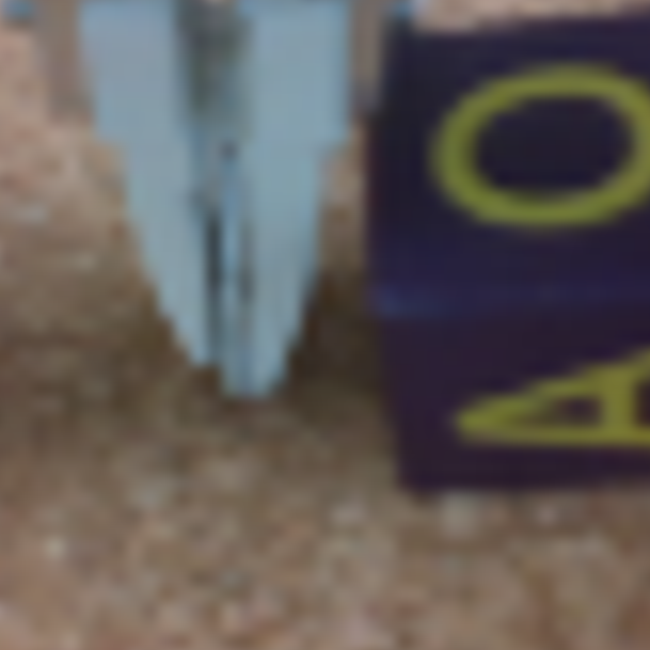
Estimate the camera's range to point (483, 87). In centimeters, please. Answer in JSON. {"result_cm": 15.1}
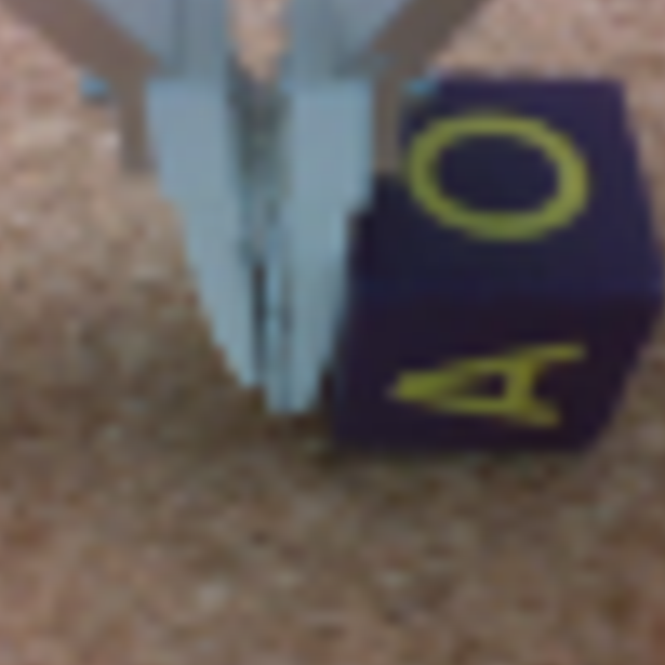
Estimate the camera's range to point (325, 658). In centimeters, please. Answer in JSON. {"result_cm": 16.7}
